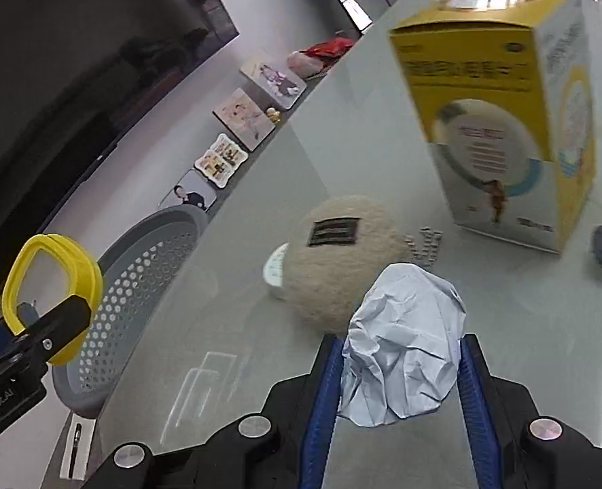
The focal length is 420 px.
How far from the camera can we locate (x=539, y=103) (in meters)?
0.127

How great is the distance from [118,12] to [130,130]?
0.353 m

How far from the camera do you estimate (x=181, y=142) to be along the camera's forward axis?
127.9 centimetres

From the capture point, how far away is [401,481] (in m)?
0.143

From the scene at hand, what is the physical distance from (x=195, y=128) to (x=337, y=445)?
1299mm

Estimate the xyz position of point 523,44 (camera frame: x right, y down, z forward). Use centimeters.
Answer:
(7.2, -7.0, 11.5)

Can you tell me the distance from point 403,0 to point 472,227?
64.8 centimetres

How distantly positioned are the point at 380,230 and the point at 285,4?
184.2cm

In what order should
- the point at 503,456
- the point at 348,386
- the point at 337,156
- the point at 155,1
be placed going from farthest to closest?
1. the point at 155,1
2. the point at 337,156
3. the point at 348,386
4. the point at 503,456

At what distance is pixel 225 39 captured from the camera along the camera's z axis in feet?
4.291

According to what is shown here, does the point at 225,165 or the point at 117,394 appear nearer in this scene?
the point at 117,394

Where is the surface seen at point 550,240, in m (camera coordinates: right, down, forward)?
(0.116, -0.002, 0.171)

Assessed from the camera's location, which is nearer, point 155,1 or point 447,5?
point 447,5

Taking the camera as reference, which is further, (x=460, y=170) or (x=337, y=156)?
(x=337, y=156)

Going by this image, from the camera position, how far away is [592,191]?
7.41 inches

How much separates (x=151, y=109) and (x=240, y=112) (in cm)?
34.5

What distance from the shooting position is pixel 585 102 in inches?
5.89

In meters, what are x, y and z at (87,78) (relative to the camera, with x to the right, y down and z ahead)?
(-0.583, -0.423, 0.936)

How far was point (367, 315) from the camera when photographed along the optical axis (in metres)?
0.116

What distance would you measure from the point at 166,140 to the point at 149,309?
31.64 inches

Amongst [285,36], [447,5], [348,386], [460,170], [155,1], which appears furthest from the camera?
[285,36]

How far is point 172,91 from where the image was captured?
1.244m

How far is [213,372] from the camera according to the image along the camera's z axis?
0.785ft
